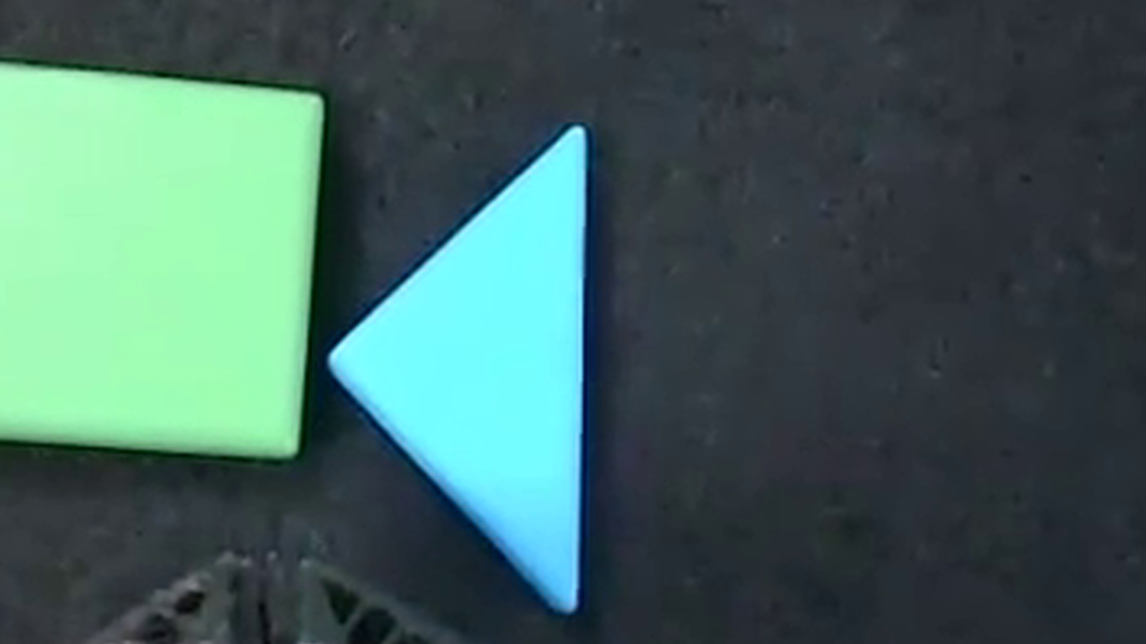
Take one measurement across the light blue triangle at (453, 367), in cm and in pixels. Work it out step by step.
Physical size ≈ 2.6 cm
Endpoints: (328, 365), (584, 370)
Size in pixels = √((584 - 328)² + (370 - 365)²) = 256 px
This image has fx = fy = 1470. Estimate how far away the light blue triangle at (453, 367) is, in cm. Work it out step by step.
Depth = focal length × physical size / size in pixels = 1470 × 2.6 / 256 = 14.9 cm
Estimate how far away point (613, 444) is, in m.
0.16
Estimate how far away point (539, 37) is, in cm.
16.0
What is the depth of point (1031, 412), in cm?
16.0
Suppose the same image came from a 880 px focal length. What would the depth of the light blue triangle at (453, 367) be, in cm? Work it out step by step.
Depth = focal length × physical size / size in pixels = 880 × 2.6 / 256 = 8.9 cm
